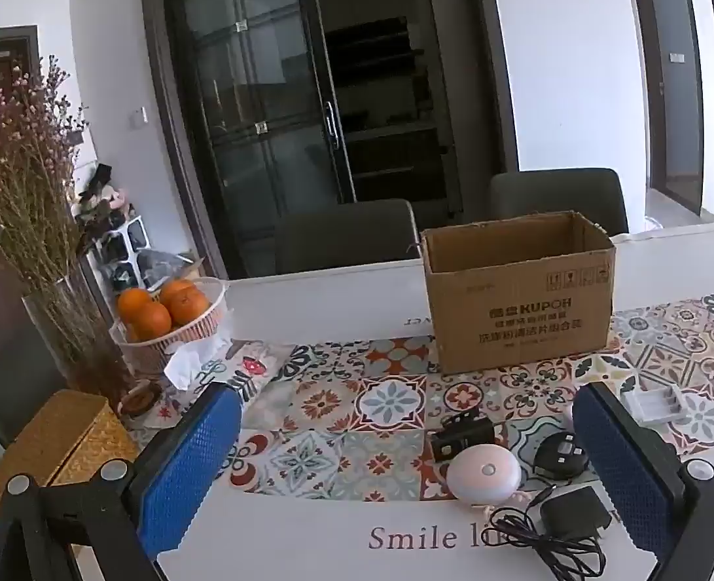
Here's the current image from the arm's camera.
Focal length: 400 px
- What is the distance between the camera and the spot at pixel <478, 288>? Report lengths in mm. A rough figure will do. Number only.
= 438
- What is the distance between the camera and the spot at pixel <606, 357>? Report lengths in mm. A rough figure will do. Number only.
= 448
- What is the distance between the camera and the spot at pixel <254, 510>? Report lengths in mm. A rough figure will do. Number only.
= 380
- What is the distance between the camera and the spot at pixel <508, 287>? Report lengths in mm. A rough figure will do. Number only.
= 432
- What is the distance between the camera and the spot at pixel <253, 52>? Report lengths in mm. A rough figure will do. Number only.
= 1555
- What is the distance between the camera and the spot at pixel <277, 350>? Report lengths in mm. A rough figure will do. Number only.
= 593
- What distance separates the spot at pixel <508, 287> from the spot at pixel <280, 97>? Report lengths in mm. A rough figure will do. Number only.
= 1571
